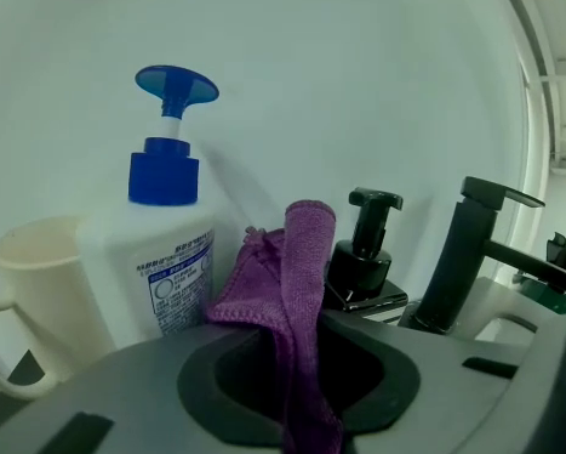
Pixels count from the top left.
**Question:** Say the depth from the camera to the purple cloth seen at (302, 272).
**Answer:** The purple cloth seen at (302, 272) sits 7.5 centimeters from the camera.

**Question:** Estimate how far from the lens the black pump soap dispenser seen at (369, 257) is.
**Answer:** The camera depth at the black pump soap dispenser seen at (369, 257) is 11.9 centimeters.

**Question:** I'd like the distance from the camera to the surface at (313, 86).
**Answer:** The camera sees the surface at (313, 86) at a depth of 11.8 centimeters.

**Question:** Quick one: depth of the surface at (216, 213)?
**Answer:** The picture puts the surface at (216, 213) at a depth of 12.9 centimeters.

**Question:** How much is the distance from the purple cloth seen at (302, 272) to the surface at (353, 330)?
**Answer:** In the real scene, the purple cloth seen at (302, 272) and the surface at (353, 330) are separated by 3.0 centimeters, point to point.

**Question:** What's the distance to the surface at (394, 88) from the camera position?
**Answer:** The surface at (394, 88) is at a depth of 13.5 centimeters.

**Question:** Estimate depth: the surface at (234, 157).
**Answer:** Relative to the camera, the surface at (234, 157) sits at a depth of 12.0 centimeters.

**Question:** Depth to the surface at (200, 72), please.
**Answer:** Relative to the camera, the surface at (200, 72) sits at a depth of 9.4 centimeters.

